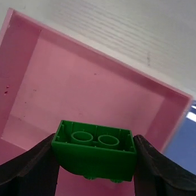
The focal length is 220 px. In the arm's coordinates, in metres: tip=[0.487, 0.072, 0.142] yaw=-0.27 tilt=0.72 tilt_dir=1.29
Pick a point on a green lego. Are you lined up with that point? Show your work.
Green lego: at (94, 149)
Going straight down, the gripper lands at: (94, 139)
Gap right in the image ≈ 0.000 m
Gap up in the image ≈ 0.003 m
Image right, in the arm's axes = (cos(yaw), sin(yaw)) = (cos(-0.27), sin(-0.27)) = (0.964, -0.267)
Image up, in the arm's axes = (-sin(yaw), cos(yaw)) = (0.267, 0.964)
Move = gap right × image right + gap up × image up = 0.000 × (0.964, -0.267) + 0.003 × (0.267, 0.964) = (0.001, 0.003) m
Goal = tip + move = (0.487, 0.072) + (0.001, 0.003) = (0.488, 0.075) m
Length of the move = √(0.001² + 0.003²) = 0.003 m
Lined up (within 0.02 m)? 0.003 < 0.02, so yes
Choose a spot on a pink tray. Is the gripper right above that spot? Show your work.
Pink tray: at (66, 88)
Going straight down, the gripper lands at: (94, 139)
Gap right in the image ≈ -0.036 m
Gap up in the image ≈ 0.029 m
Image right, in the arm's axes = (cos(yaw), sin(yaw)) = (cos(-0.27), sin(-0.27)) = (0.964, -0.267)
Image up, in the arm's axes = (-sin(yaw), cos(yaw)) = (0.267, 0.964)
Move = gap right × image right + gap up × image up = -0.036 × (0.964, -0.267) + 0.029 × (0.267, 0.964) = (-0.027, 0.038) m
Goal = tip + move = (0.487, 0.072) + (-0.027, 0.038) = (0.460, 0.110) m
Length of the move = √((-0.027)² + 0.038²) = 0.047 m
Lined up (within 0.02 m)? 0.047 ≥ 0.02, so no
